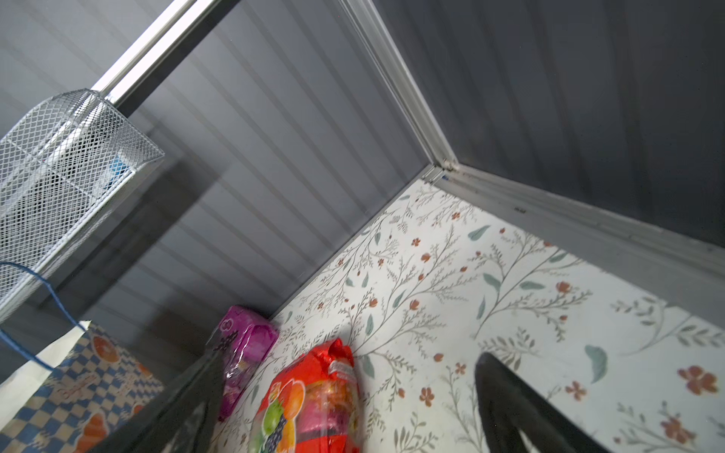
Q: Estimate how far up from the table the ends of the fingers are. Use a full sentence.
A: To bring its tips level with the table, the hand must descend 21.4 centimetres.
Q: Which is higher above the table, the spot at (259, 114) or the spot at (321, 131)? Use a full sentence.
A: Of the spot at (259, 114) and the spot at (321, 131), the spot at (259, 114) is higher.
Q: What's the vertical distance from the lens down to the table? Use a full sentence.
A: The camera is 28.9 centimetres above the table.
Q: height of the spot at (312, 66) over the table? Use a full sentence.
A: Measured up from the table, the spot at (312, 66) is at 28.3 centimetres.
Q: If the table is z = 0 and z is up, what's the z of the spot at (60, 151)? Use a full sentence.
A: Relative to the table, the height of the spot at (60, 151) is 42.0 centimetres.
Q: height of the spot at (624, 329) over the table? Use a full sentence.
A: Measured up from the table, the spot at (624, 329) is at 0.0 centimetres.
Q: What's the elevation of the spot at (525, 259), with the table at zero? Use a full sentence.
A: Relative to the table, the height of the spot at (525, 259) is 0.0 centimetres.
